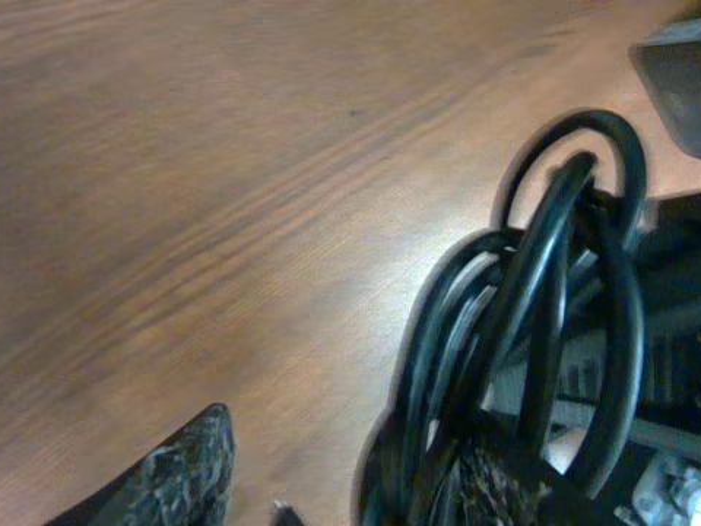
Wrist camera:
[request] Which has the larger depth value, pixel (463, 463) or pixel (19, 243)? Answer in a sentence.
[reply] The more distant is pixel (19, 243).
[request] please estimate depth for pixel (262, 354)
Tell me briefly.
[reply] 29.0 cm or so.
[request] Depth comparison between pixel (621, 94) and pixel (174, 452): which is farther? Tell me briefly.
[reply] pixel (621, 94)
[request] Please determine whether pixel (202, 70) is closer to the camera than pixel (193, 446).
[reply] nope
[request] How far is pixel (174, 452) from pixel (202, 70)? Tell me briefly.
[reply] 28.3 cm
